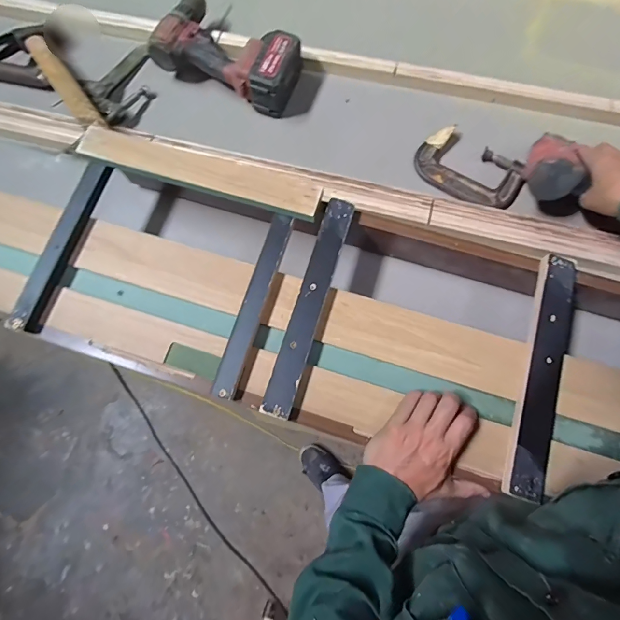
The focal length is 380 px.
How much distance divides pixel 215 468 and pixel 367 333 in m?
1.001

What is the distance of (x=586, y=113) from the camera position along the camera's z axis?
24.71 inches

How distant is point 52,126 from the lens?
25.28 inches

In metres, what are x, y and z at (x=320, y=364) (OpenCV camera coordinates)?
(0.013, 0.068, 0.478)

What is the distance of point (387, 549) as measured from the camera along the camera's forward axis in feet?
1.229

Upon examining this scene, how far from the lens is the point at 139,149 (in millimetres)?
513

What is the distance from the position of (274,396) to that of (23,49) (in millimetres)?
771

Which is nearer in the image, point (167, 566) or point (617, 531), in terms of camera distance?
point (617, 531)

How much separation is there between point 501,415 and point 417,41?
72.3cm

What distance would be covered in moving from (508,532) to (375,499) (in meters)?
0.124

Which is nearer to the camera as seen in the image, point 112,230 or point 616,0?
point 112,230

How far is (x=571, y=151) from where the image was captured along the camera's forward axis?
52.6cm

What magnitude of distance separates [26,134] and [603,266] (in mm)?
948

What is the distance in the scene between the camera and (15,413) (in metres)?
1.307

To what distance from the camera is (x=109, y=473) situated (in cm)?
127.9

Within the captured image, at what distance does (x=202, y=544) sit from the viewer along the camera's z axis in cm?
120.0

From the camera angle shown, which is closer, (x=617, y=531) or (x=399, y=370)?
(x=617, y=531)

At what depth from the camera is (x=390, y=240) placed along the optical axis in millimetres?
533

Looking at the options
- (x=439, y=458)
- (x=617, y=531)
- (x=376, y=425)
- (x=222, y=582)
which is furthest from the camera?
(x=222, y=582)

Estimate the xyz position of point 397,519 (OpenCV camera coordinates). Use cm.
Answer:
(8.9, 21.3, 38.8)

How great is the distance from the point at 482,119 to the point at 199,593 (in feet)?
4.698

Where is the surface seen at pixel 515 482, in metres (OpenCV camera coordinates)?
(0.223, 0.188, 0.416)

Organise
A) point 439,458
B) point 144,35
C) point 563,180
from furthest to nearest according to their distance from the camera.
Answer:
1. point 144,35
2. point 563,180
3. point 439,458
